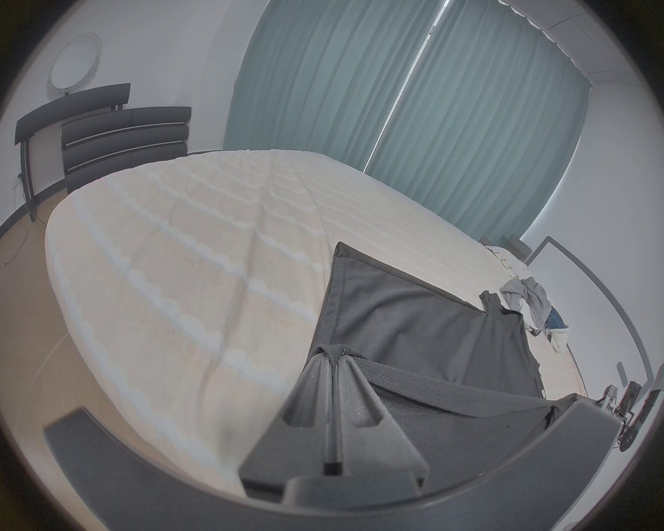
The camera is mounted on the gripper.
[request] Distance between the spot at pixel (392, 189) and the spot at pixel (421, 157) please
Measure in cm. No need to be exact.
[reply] Roughly 49 centimeters.
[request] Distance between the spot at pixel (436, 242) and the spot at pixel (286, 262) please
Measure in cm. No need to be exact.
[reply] Roughly 57 centimeters.
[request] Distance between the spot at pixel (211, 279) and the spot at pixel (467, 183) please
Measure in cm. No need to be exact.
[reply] Roughly 182 centimeters.
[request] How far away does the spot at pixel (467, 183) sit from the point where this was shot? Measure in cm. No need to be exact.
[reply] Looks like 123 centimeters.
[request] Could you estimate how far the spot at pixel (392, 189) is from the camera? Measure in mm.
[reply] 1162 millimeters.
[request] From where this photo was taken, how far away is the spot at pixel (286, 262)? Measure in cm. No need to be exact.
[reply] I'd estimate 23 centimeters.
